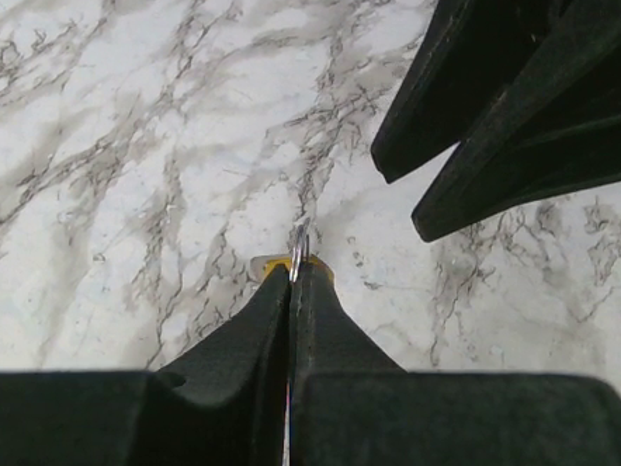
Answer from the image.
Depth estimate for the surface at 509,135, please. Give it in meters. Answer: 0.128 meters.
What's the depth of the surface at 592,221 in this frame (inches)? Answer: Depth: 15.1 inches.
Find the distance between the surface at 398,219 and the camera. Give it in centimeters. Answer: The camera is 38.2 centimeters from the surface at 398,219.
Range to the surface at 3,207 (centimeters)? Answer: It's about 38.4 centimeters away.
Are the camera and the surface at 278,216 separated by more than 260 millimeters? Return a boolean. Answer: true
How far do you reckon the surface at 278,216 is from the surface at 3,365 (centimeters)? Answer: About 18.8 centimeters.
